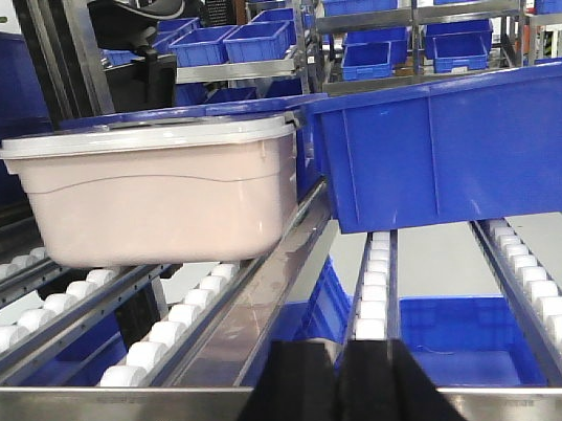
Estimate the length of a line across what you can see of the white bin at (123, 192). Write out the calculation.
True size ≈ 28.8 cm
Opposite edges: (28, 197), (294, 184)
Apparent size = sqrt((294 - 28)^2 + (197 - 184)^2) = 266 px
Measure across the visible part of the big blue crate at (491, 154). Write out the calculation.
True size ≈ 16.7 cm
Opposite edges: (484, 75), (498, 217)
Apparent size = sqrt((498 - 484)^2 + (217 - 75)^2) = 143 px
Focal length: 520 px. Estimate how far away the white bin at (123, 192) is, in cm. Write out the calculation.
Distance = focal length * true size / apparent size = 520 * 28.8 / 266 = 56.3 cm
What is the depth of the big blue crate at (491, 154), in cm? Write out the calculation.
Distance = focal length * true size / apparent size = 520 * 16.7 / 143 = 60.7 cm
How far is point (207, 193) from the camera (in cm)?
53.7
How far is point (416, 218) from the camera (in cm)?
63.7
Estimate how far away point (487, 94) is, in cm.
59.0
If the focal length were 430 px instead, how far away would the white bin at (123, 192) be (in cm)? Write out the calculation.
Distance = focal length * true size / apparent size = 430 * 28.8 / 266 = 46.6 cm
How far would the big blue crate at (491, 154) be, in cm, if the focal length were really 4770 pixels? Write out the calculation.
Distance = focal length * true size / apparent size = 4770 * 16.7 / 143 = 557.1 cm
